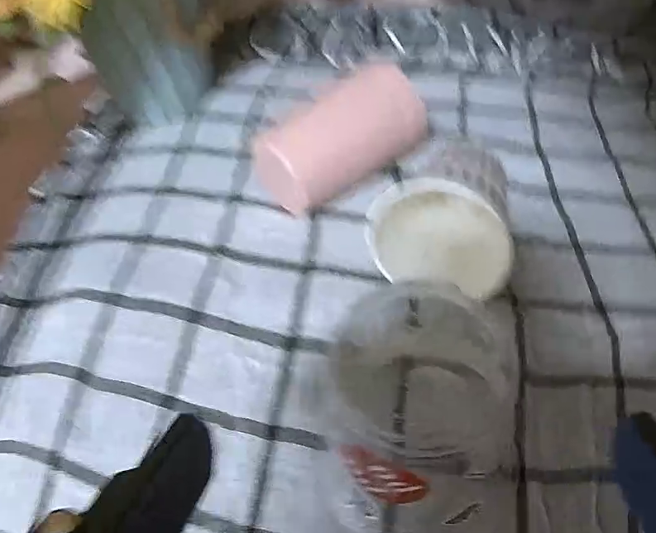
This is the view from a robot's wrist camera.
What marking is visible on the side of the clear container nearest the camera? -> The clear container bears a red marking with white details on its side.
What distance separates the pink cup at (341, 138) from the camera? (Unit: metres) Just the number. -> 0.317
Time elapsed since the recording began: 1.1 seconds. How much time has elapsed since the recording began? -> The time elapsed since the recording began is 1.1 seconds.
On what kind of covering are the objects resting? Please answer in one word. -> Tablecloth
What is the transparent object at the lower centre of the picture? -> A clear plastic cup
